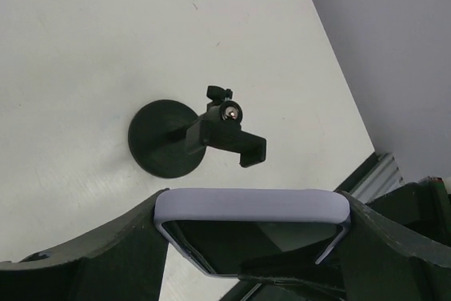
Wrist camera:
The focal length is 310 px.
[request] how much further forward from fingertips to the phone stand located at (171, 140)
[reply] 8.4in forward.
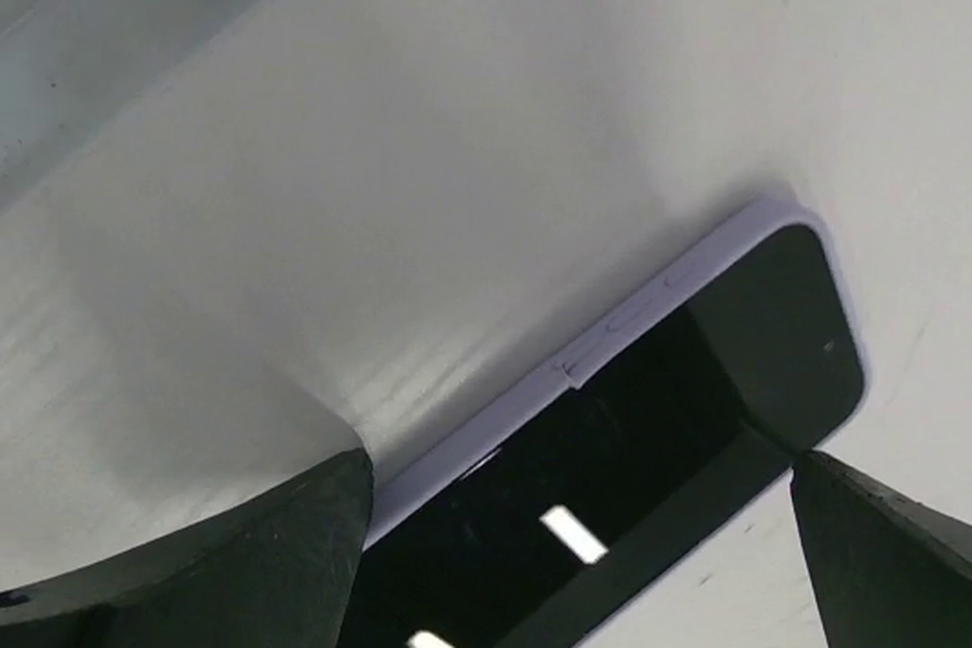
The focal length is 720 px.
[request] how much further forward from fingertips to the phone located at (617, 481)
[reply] 0.4in forward.
